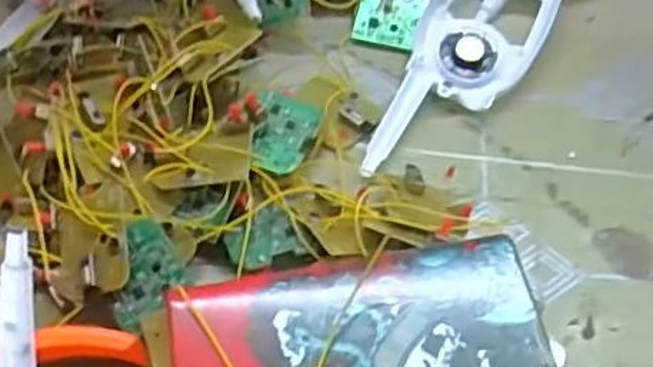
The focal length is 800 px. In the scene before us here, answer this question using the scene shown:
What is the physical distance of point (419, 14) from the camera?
42.1cm

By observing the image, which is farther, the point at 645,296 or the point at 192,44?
the point at 192,44

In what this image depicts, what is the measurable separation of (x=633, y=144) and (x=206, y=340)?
0.25 meters

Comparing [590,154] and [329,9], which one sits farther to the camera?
[329,9]

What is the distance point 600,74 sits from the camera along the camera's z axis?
1.347ft

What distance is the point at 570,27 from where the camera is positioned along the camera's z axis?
0.43 meters

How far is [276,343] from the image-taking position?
22.8 centimetres

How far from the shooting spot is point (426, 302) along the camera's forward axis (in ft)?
0.77

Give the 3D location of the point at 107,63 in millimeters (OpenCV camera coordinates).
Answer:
(-107, -59, 395)

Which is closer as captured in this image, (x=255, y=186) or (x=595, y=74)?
(x=255, y=186)

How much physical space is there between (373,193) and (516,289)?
0.12 meters

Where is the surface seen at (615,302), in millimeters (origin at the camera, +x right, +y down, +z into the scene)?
(121, 50, 336)

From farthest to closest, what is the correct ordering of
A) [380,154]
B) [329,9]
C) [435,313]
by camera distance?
[329,9] → [380,154] → [435,313]

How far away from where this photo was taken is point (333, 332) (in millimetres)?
230

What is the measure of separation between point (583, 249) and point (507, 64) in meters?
0.10

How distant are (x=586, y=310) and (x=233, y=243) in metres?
0.15

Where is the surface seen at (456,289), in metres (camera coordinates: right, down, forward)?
(0.038, 0.031, 0.235)

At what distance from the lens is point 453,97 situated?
15.38 inches

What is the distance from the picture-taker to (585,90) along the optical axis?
40.3cm

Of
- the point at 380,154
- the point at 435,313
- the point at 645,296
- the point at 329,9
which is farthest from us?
the point at 329,9

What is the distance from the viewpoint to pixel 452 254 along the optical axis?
0.797ft

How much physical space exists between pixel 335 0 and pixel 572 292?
0.660 feet

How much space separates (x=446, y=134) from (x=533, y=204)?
54 millimetres
